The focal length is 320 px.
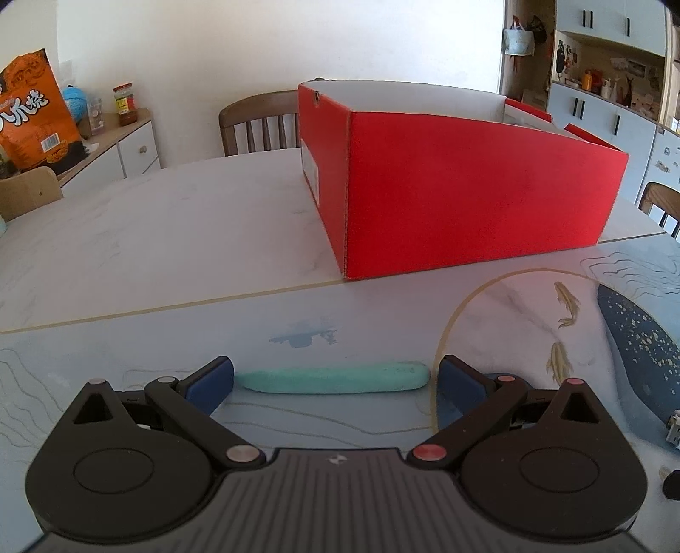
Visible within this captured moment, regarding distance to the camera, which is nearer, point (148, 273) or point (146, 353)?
point (146, 353)

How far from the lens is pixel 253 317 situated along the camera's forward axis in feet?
0.60

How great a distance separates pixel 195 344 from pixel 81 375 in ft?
0.27

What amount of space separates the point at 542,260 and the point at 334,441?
22.2cm

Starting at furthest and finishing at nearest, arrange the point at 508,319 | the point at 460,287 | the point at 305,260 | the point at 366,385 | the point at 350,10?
1. the point at 350,10
2. the point at 305,260
3. the point at 460,287
4. the point at 508,319
5. the point at 366,385

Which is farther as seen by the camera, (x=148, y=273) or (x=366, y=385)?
(x=148, y=273)

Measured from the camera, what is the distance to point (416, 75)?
0.92 meters

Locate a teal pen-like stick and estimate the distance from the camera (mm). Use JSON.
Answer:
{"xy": [336, 377], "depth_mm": 143}

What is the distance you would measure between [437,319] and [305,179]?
228mm

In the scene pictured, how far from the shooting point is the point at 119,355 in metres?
0.16

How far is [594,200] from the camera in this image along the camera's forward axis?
0.673 ft

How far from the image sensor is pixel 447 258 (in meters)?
0.21

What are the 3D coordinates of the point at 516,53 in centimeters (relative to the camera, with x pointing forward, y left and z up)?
(191.4, -159.4, 203.2)

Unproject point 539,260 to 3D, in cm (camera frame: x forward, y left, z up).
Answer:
(22.9, -17.1, 1.9)

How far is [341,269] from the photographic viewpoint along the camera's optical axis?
21.2 cm

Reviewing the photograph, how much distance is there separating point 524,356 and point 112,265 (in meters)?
0.32

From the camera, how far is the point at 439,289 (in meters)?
0.20

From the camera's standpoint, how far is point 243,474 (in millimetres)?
51
